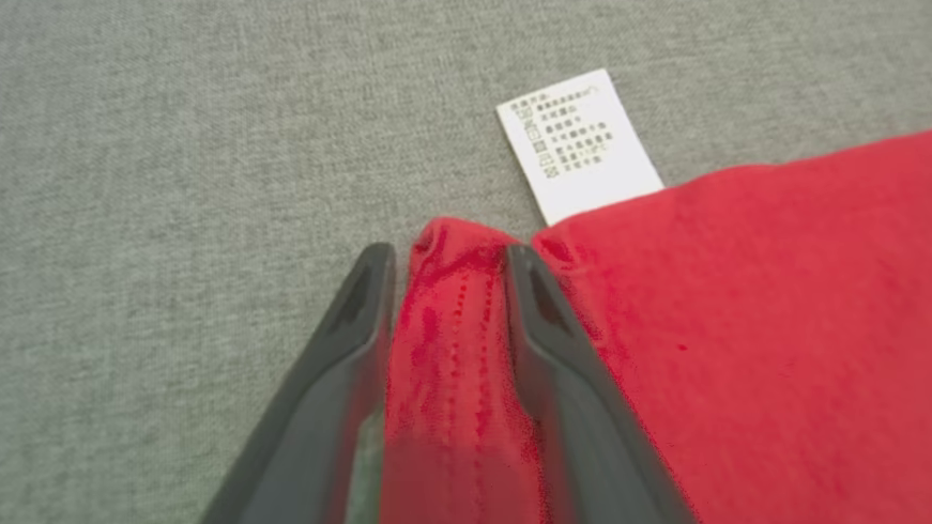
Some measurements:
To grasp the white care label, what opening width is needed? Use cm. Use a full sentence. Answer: For the white care label, the width is 2.7 cm.
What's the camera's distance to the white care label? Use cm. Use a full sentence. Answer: In this image, the depth of the white care label is roughly 11.3 cm.
